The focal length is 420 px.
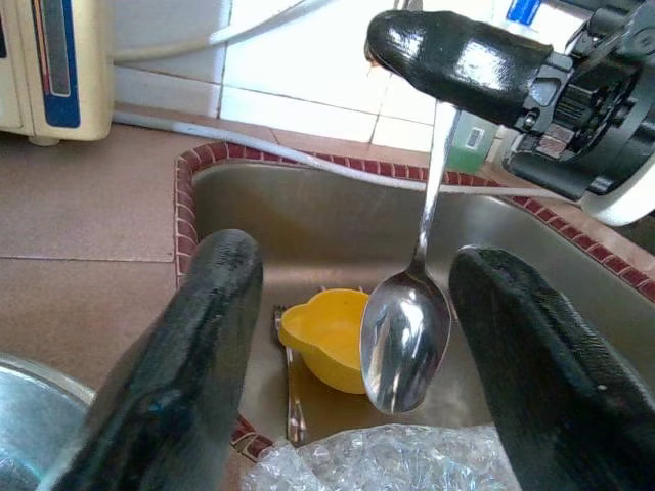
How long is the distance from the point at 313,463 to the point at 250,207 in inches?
12.72

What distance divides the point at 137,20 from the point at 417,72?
1.140ft

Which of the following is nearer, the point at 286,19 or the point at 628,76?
the point at 628,76

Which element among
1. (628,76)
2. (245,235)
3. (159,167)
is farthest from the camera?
(159,167)

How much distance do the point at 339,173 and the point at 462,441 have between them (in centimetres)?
31.9

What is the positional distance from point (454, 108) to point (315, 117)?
0.359 meters

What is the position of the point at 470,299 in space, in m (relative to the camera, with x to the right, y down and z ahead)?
(0.032, 0.013, 0.095)

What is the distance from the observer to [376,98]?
50.4 cm

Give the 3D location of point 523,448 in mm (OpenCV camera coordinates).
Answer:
(33, 35, 70)

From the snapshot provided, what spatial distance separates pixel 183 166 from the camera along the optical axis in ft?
1.078

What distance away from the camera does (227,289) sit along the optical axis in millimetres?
75

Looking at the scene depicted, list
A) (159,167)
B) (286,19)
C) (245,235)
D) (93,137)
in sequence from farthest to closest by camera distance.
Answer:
(286,19) > (159,167) > (93,137) > (245,235)

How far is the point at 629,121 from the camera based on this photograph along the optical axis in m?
0.132

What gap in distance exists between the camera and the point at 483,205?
0.512m

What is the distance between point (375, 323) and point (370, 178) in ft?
0.902

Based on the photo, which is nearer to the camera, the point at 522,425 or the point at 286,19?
the point at 522,425

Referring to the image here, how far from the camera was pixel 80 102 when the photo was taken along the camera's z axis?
0.843ft

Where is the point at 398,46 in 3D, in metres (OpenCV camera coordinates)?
(0.023, -0.069, 0.142)

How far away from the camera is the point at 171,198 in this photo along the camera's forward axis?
285mm

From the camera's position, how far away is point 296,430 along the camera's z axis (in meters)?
0.326

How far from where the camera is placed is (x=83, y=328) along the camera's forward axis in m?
0.178

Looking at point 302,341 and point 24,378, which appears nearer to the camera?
point 24,378

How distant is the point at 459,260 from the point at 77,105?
26.5cm
